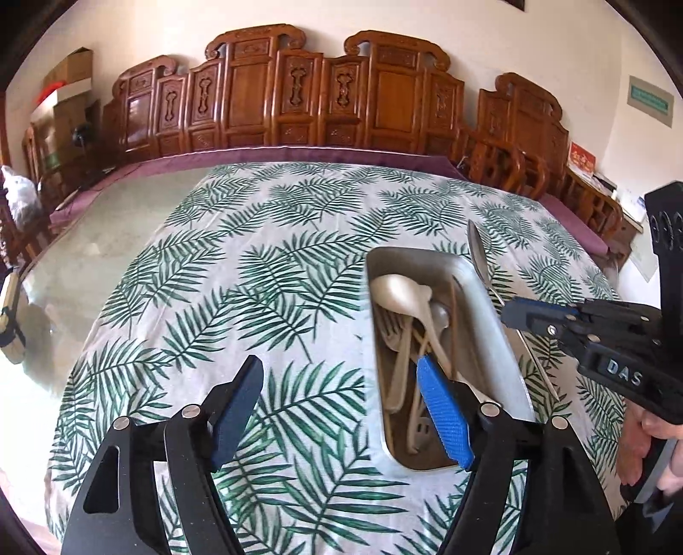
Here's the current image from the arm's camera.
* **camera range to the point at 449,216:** 447 mm
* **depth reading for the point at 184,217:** 388 mm
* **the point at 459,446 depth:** 70 mm
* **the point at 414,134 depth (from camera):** 1070 mm
